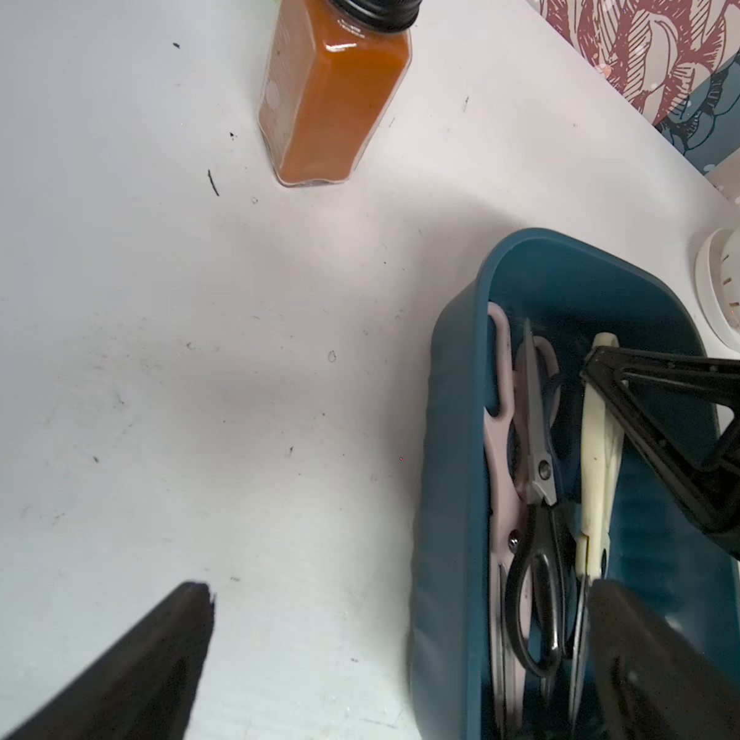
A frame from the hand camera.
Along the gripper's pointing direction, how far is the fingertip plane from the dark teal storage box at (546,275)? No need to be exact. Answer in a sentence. In the pointing direction, the distance still to close between the jaws and the dark teal storage box at (546,275) is 0.16 m.
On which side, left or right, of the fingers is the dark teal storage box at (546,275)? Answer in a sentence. In this image, the dark teal storage box at (546,275) sits on the gripper's right.
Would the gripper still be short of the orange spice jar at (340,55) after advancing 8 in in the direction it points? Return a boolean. false
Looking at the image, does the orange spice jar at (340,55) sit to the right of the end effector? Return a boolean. false
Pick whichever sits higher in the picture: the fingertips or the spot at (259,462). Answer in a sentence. In the picture, the spot at (259,462) appears higher than the fingertips.
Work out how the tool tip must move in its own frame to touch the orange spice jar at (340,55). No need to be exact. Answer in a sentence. In the end effector's own frame, reaching the orange spice jar at (340,55) takes a move of 0.02 m left, 0.11 m up and 0.12 m forward.
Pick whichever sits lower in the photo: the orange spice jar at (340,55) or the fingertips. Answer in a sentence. The fingertips are lower in the photo.
